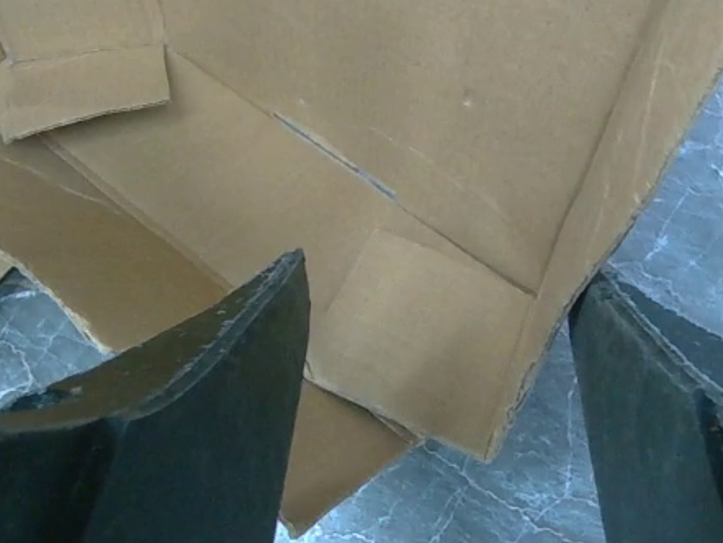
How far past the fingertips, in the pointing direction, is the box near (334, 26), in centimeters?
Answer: around 8.6 cm
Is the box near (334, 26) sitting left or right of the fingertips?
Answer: left
